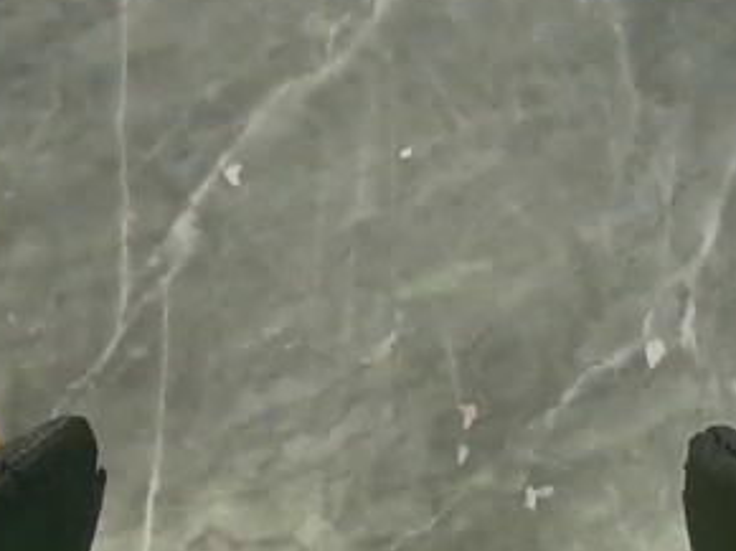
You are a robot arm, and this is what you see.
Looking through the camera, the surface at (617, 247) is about 402 millimeters away.
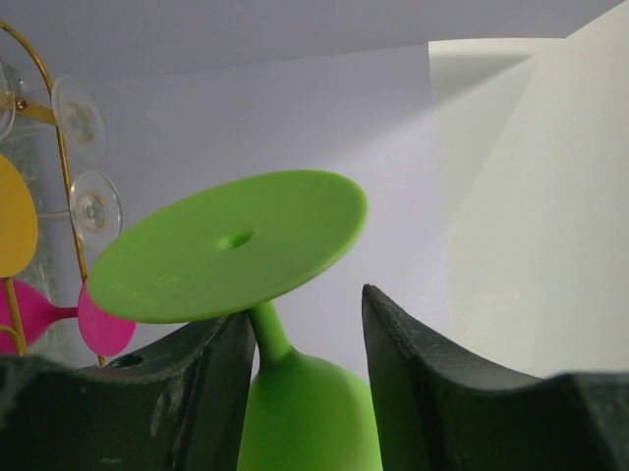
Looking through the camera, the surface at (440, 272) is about 897 millimeters away.
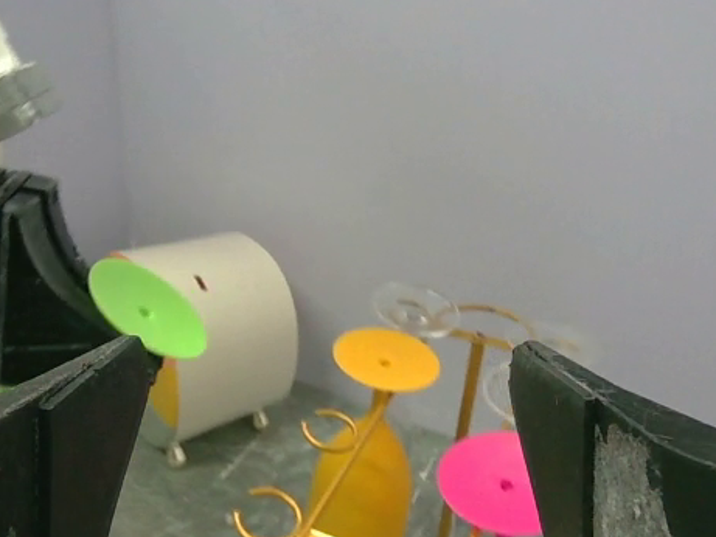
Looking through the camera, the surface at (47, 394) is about 105 millimeters away.
